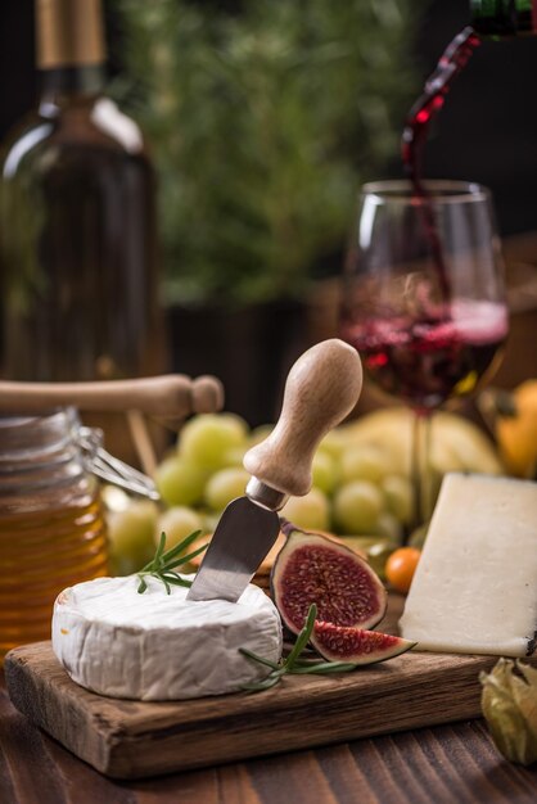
- width of the rosemary sprig located at (294, 660): 0.028 m.
- the wine glass located at (425, 302) measured width: 0.084 m.
- width (the fig half located at (325, 583)): 0.045 m.
- the cheese knife located at (279, 466) span: 0.120 m.
